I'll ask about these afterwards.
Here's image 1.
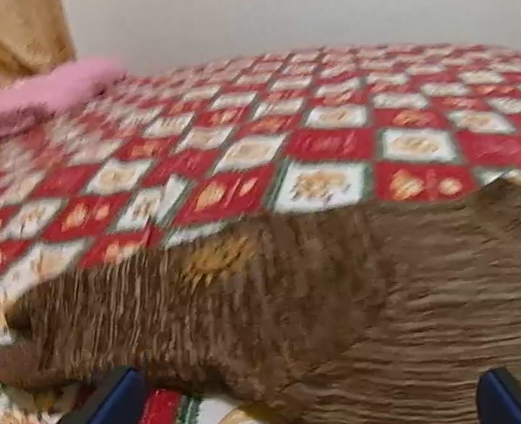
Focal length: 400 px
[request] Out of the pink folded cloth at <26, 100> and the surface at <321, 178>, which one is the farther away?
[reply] The pink folded cloth at <26, 100>.
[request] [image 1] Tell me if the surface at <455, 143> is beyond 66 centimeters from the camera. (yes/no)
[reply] No.
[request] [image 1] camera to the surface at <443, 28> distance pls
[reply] Roughly 183.9 centimeters.
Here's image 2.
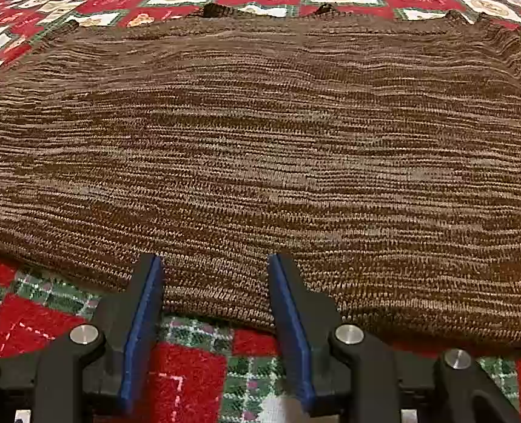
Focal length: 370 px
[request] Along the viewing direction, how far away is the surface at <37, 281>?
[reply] Roughly 12.9 centimeters.
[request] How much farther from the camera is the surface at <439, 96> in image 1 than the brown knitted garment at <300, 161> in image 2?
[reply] 37.3 centimeters.
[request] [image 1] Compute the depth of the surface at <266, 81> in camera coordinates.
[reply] Roughly 76.9 centimeters.
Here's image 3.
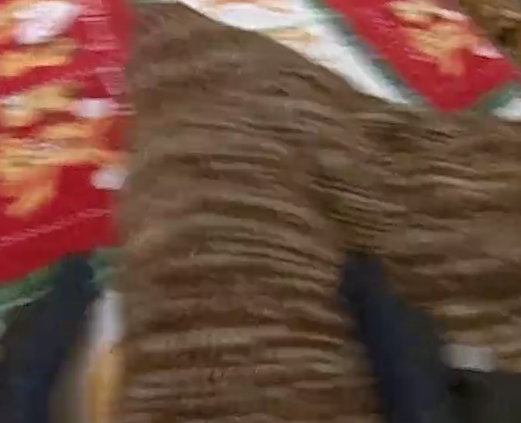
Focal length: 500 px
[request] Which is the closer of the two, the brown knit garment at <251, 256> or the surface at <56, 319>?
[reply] The surface at <56, 319>.
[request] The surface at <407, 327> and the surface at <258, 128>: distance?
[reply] Roughly 7.4 centimeters.
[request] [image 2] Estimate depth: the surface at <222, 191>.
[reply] Roughly 14.7 centimeters.
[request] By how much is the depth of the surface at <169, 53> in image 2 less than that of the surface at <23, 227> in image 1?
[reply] 17.1 centimeters.
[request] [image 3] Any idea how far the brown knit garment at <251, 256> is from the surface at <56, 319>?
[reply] Roughly 4.9 centimeters.
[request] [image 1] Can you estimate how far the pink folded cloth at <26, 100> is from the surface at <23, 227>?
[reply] Roughly 74.9 centimeters.
